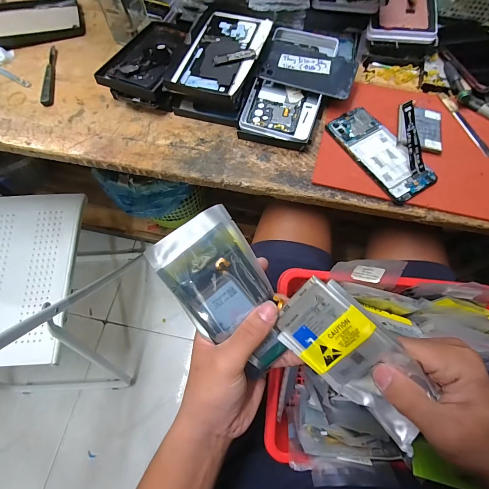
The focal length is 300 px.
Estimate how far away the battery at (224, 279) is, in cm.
26.8
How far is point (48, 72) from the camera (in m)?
0.479
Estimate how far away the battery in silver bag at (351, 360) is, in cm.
24.0
